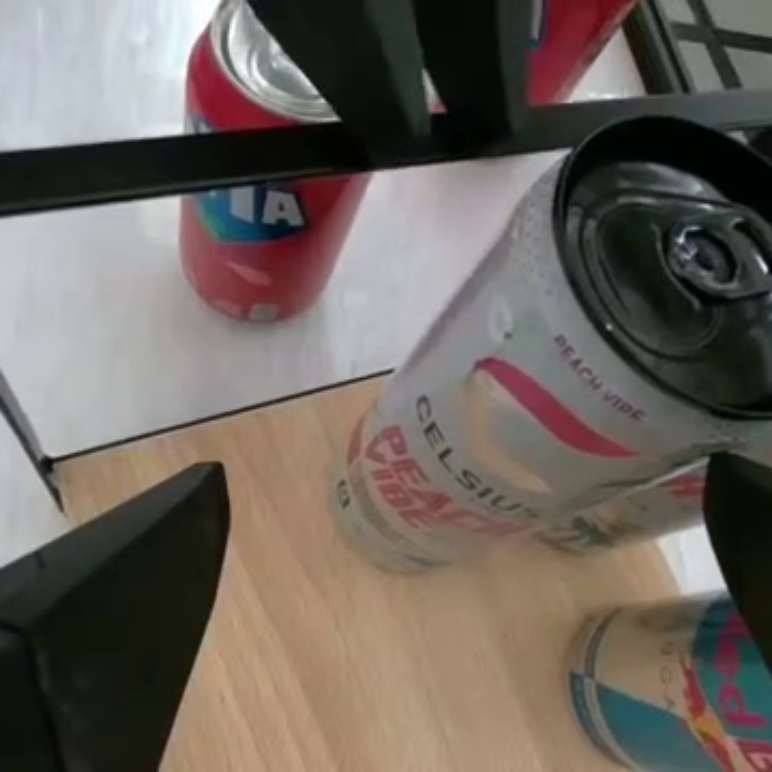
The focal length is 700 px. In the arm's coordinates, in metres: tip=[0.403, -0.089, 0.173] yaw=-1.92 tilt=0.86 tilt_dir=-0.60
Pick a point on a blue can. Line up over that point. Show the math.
Blue can: pixel (683, 676)
Going straight down, the gripper lands at: (310, 624)
Offset right in the image ≈ 0.094 m
Offset up in the image ≈ -0.018 m
Image right, in the arm's axes = (cos(yaw), sin(yaw)) = (cos(-1.92), sin(-1.92)) = (-0.342, -0.940)
Image up, in the arm's axes = (-sin(yaw), cos(yaw)) = (0.940, -0.342)
Move = offset right * image right + offset up * image up = 0.094 * (-0.342, -0.940) + (-0.018) * (0.940, -0.342) = (-0.049, -0.082) m
New position = tip + move = (0.403, -0.089) + (-0.049, -0.082) = (0.354, -0.171) m
Length of the move = sqrt((-0.049)^2 + (-0.082)^2) = 0.096 m
Lined up before the move (within 0.02 m)? 0.096 >= 0.02, so no
